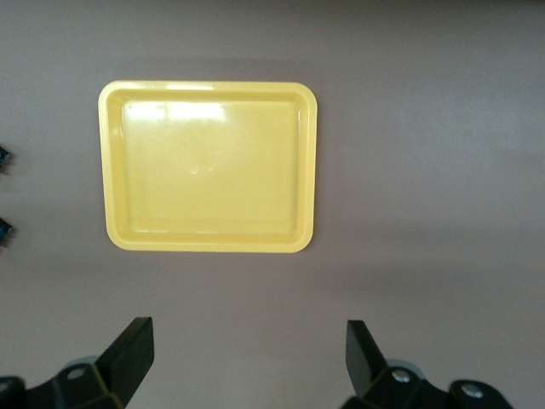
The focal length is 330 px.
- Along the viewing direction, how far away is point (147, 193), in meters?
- 0.550 m
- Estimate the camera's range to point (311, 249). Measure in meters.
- 0.563 m
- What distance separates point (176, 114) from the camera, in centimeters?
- 52.9 cm
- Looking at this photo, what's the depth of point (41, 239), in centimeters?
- 56.4 cm
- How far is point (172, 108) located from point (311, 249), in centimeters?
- 32.5 cm
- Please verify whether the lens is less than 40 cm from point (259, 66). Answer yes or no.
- No
